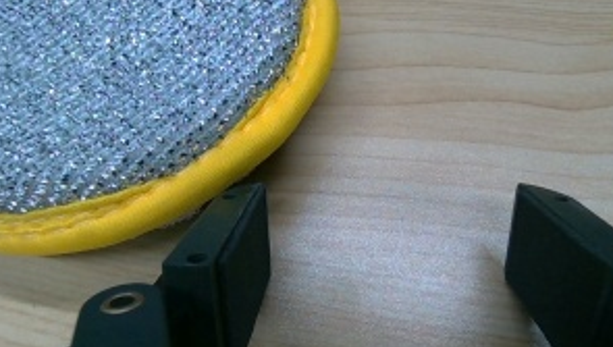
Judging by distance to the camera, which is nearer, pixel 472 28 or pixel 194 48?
pixel 194 48

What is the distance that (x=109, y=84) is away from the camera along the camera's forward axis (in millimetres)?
106

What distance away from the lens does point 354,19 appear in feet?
0.500

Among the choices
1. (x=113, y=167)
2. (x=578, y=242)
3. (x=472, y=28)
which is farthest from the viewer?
(x=472, y=28)

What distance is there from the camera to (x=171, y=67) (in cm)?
10.7

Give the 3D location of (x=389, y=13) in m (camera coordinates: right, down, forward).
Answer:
(0.028, -0.054, 0.153)

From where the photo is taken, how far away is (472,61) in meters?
0.139

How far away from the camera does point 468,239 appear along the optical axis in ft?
0.356

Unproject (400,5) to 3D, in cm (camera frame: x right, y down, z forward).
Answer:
(3.2, -5.7, 15.5)

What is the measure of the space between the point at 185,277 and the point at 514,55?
122 mm

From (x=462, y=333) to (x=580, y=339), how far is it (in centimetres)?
3.5

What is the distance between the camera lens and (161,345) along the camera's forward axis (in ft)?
0.183

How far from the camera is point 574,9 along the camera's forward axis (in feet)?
0.485

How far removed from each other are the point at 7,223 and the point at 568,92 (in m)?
0.147

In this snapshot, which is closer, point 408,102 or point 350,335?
point 350,335

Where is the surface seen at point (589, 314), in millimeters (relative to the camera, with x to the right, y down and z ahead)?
(43, 21, 63)

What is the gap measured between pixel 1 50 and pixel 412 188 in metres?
0.104

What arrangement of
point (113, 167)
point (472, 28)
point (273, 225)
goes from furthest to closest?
point (472, 28) → point (273, 225) → point (113, 167)

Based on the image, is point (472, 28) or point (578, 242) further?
point (472, 28)

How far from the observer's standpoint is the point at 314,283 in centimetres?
10.7

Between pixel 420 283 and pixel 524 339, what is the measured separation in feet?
0.086

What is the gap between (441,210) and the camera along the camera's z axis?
0.113 metres
